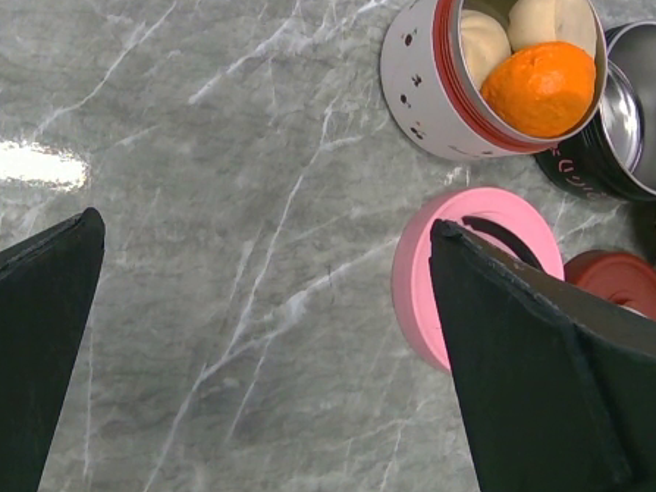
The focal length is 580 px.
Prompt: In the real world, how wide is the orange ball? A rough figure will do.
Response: 0.05 m

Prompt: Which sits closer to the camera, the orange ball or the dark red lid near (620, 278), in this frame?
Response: the orange ball

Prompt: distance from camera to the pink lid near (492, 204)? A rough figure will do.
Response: 0.37 m

